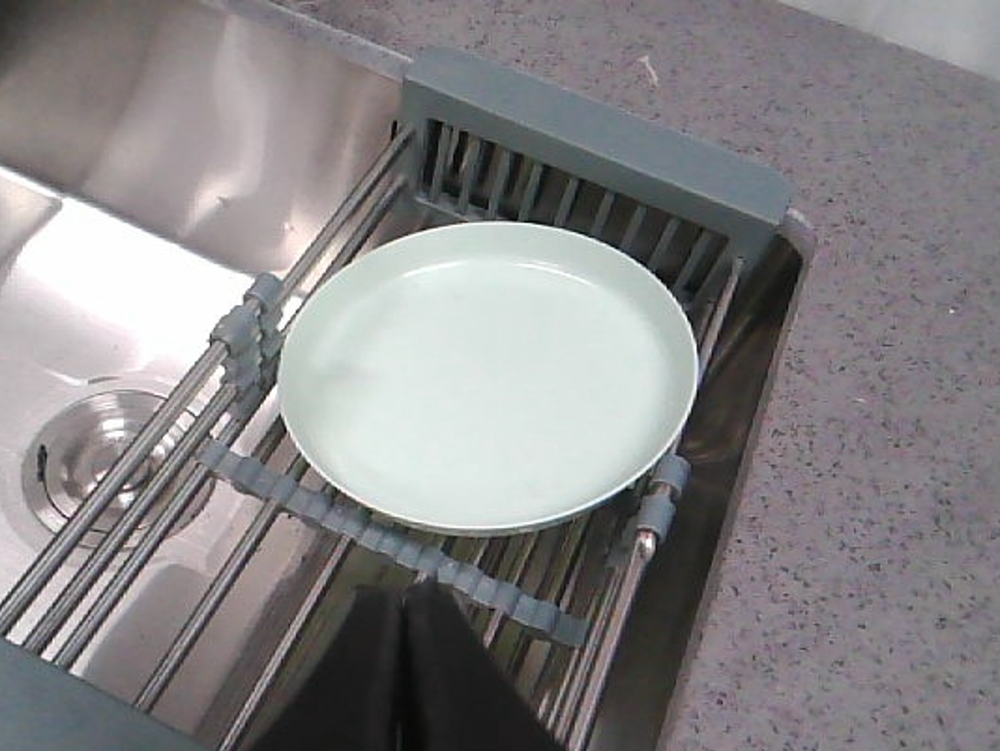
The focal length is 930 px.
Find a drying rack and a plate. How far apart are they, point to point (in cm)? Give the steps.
Drying rack: at (489, 141), depth ≈ 46.4 cm
Plate: at (485, 375), depth ≈ 42.7 cm
Offset across the image ≈ 11.9 cm
Depth offset = 46.4 - 42.7 = 3.7 cm
Distance = sqrt(offset across the image^2 + depth offset^2) = sqrt(11.9^2 + 3.7^2) = 12.5 cm
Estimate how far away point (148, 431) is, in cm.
33.7
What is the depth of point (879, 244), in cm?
42.6
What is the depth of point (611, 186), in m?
0.447
